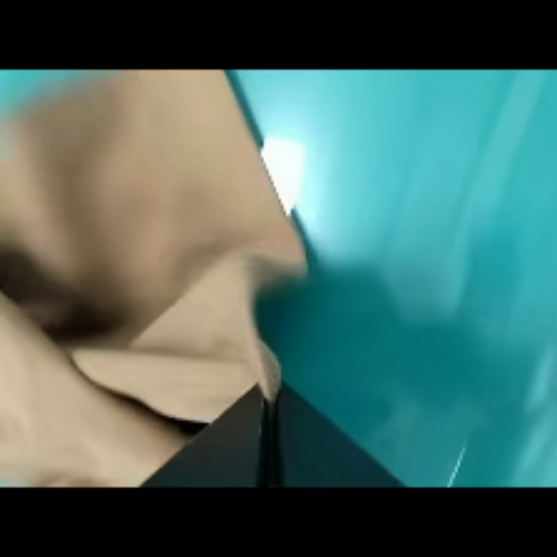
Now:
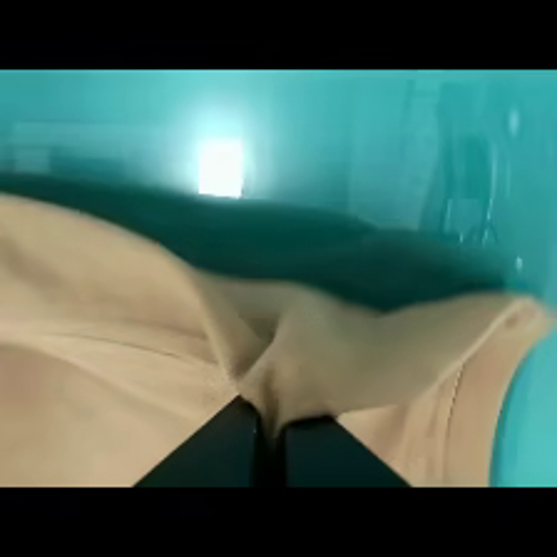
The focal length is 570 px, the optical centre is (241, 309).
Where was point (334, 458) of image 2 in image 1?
on the gripper
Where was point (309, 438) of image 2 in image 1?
on the gripper
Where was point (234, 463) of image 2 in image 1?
on the gripper
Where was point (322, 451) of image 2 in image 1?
on the gripper
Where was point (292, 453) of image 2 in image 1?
on the gripper
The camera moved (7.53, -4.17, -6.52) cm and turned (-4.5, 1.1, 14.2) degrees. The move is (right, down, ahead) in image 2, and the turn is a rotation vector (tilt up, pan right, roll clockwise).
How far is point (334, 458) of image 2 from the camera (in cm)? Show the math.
Match in image 1: it moves with the camera, so can't triangulate
Depth ≈ 11.6 cm
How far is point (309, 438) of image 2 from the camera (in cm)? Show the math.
Match in image 1: it moves with the camera, so can't triangulate
Depth ≈ 12.7 cm
